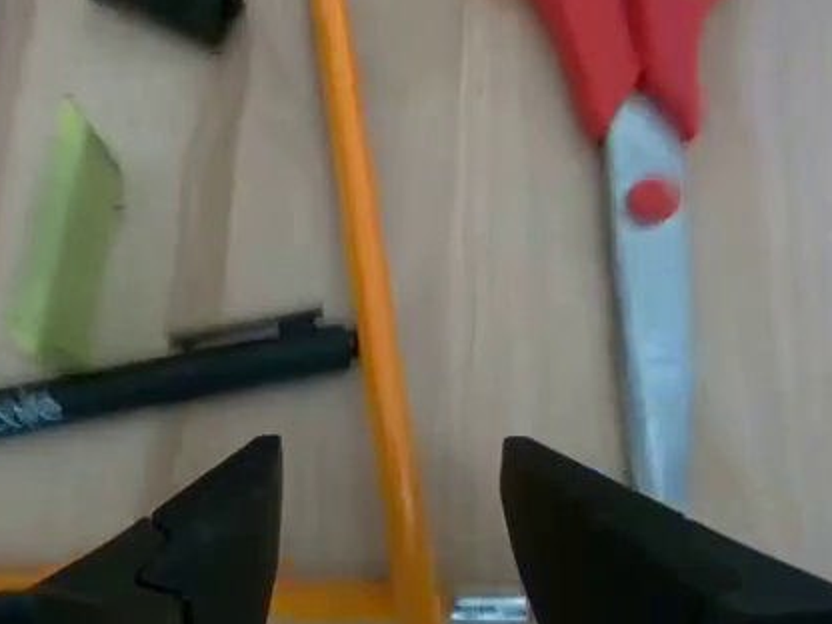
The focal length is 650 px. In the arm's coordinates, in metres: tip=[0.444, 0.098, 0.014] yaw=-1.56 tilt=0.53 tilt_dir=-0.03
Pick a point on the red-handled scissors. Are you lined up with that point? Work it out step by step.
Red-handled scissors: pixel (643, 169)
Going straight down, the gripper lands at: (382, 461)
Offset right in the image ≈ 0.056 m
Offset up in the image ≈ 0.060 m
Image right, in the arm's axes = (cos(yaw), sin(yaw)) = (cos(-1.56), sin(-1.56)) = (0.011, -1.000)
Image up, in the arm's axes = (-sin(yaw), cos(yaw)) = (1.000, 0.011)
Move = offset right · image right + offset up · image up = 0.056 · (0.011, -1.000) + 0.060 · (1.000, 0.011) = (0.061, -0.055) m
Target = tip + move = (0.444, 0.098) + (0.061, -0.055) = (0.505, 0.043) m
Length of the move = √(0.061² + (-0.055)²) = 0.082 m
Lined up (within 0.02 m)? 0.082 ≥ 0.02, so no
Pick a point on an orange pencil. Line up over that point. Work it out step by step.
Orange pencil: pixel (363, 331)
Going straight down, the gripper lands at: (382, 461)
Offset right in the image ≈ -0.004 m
Offset up in the image ≈ 0.025 m
Image right, in the arm's axes = (cos(yaw), sin(yaw)) = (cos(-1.56), sin(-1.56)) = (0.011, -1.000)
Image up, in the arm's axes = (-sin(yaw), cos(yaw)) = (1.000, 0.011)
Move = offset right · image right + offset up · image up = -0.004 · (0.011, -1.000) + 0.025 · (1.000, 0.011) = (0.025, 0.004) m
Target = tip + move = (0.444, 0.098) + (0.025, 0.004) = (0.469, 0.102) m
Length of the move = √(0.025² + 0.004²) = 0.025 m
Already lined up (within 0.02 m)? 0.025 ≥ 0.02, so no
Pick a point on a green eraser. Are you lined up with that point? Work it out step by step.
Green eraser: pixel (67, 227)
Going straight down, the gripper lands at: (382, 461)
Offset right in the image ≈ -0.058 m
Offset up in the image ≈ 0.041 m
Image right, in the arm's axes = (cos(yaw), sin(yaw)) = (cos(-1.56), sin(-1.56)) = (0.011, -1.000)
Image up, in the arm's axes = (-sin(yaw), cos(yaw)) = (1.000, 0.011)
Move = offset right · image right + offset up · image up = -0.058 · (0.011, -1.000) + 0.041 · (1.000, 0.011) = (0.040, 0.058) m
Target = tip + move = (0.444, 0.098) + (0.040, 0.058) = (0.484, 0.156) m
Length of the move = √(0.040² + 0.058²) = 0.070 m
Lined up (within 0.02 m)? 0.070 ≥ 0.02, so no
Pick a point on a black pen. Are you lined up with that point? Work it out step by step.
Black pen: pixel (29, 413)
Going straight down, the gripper lands at: (382, 461)
Offset right in the image ≈ -0.066 m
Offset up in the image ≈ 0.009 m
Image right, in the arm's axes = (cos(yaw), sin(yaw)) = (cos(-1.56), sin(-1.56)) = (0.011, -1.000)
Image up, in the arm's axes = (-sin(yaw), cos(yaw)) = (1.000, 0.011)
Move = offset right · image right + offset up · image up = -0.066 · (0.011, -1.000) + 0.009 · (1.000, 0.011) = (0.008, 0.066) m
Target = tip + move = (0.444, 0.098) + (0.008, 0.066) = (0.452, 0.164) m
Length of the move = √(0.008² + 0.066²) = 0.066 m
Lined up (within 0.02 m)? 0.066 ≥ 0.02, so no
